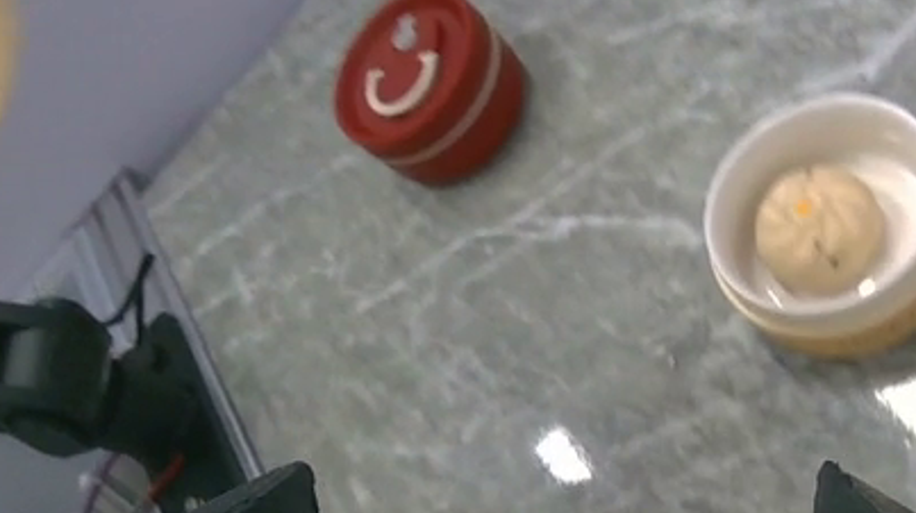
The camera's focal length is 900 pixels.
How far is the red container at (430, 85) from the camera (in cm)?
55.5
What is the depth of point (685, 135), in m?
0.52
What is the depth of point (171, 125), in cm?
81.2
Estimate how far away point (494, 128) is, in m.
0.57
